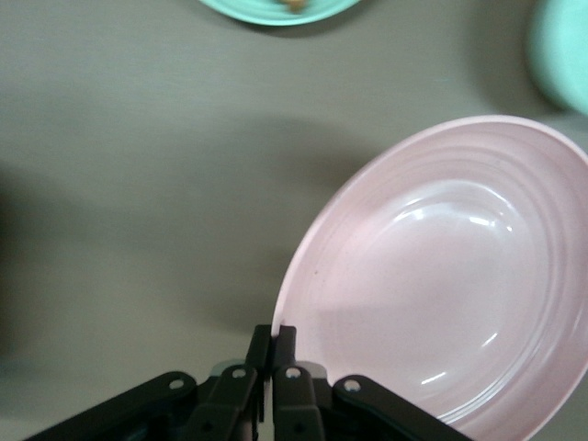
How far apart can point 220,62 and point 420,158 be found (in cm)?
20.0

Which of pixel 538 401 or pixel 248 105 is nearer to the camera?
pixel 538 401

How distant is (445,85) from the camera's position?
29.1 cm

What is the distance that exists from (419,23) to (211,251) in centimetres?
25.8

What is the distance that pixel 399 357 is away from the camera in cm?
20.0

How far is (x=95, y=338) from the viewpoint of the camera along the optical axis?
0.352 m

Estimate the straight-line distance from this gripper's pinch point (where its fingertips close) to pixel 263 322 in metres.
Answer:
0.189

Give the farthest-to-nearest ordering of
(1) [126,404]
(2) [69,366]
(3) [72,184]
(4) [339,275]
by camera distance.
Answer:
1. (2) [69,366]
2. (3) [72,184]
3. (4) [339,275]
4. (1) [126,404]

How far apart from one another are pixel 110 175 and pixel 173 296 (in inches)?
4.89

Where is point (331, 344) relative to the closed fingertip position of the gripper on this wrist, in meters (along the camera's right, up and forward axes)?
(0.028, -0.001, 0.022)

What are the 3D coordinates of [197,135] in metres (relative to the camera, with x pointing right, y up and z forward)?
(-0.084, 0.075, 0.300)

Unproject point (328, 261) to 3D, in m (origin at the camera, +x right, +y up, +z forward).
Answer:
(0.015, -0.018, 0.171)

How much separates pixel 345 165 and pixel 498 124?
0.534 feet

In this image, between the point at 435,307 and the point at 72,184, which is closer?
the point at 435,307

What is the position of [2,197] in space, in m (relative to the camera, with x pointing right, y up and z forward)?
(-0.262, 0.024, 0.314)

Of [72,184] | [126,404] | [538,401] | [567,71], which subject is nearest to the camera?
[126,404]

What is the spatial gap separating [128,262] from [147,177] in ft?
0.273

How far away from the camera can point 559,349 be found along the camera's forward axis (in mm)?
204

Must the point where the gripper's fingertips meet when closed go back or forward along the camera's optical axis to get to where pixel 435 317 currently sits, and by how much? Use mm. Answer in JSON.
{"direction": "forward", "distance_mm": 31}

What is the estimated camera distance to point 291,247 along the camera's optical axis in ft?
1.077

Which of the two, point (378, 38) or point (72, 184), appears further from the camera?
point (72, 184)

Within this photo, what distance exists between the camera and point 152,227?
0.322 metres

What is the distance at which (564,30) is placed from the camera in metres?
0.266

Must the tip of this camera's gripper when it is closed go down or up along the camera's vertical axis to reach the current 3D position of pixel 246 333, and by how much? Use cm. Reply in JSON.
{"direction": "down", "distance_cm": 4.5}

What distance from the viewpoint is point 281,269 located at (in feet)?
1.098

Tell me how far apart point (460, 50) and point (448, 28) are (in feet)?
0.064

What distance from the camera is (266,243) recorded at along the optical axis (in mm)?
327
